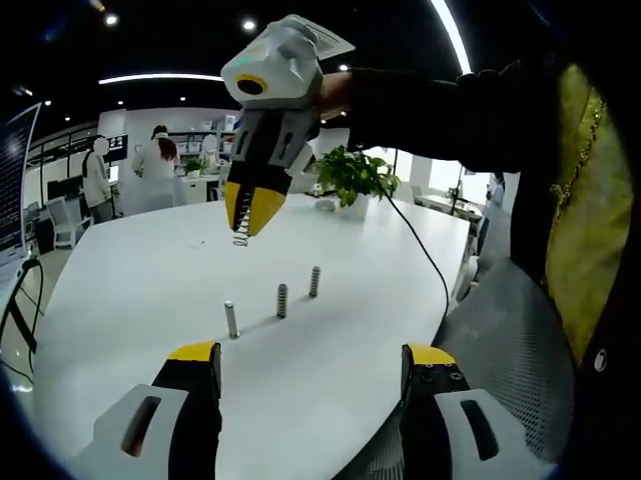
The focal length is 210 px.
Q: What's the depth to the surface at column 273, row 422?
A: Measured from the camera, the surface at column 273, row 422 is 6.3 inches away.
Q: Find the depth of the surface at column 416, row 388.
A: The surface at column 416, row 388 is at a depth of 2.5 inches.
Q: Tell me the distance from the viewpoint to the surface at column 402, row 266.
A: Along the camera's viewing axis, the surface at column 402, row 266 is 21.3 inches out.
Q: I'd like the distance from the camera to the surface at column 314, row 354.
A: In camera coordinates, the surface at column 314, row 354 has a depth of 10.2 inches.
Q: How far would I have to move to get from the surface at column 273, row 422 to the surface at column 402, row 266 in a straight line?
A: Straight-line distance, the surface at column 273, row 422 to the surface at column 402, row 266: 19.2 inches.
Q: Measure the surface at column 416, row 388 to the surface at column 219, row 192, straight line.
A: Between the surface at column 416, row 388 and the surface at column 219, row 192, the distance is 129.5 inches.
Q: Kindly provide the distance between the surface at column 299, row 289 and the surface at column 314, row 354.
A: The real-world distance between the surface at column 299, row 289 and the surface at column 314, row 354 is approximately 6.2 inches.
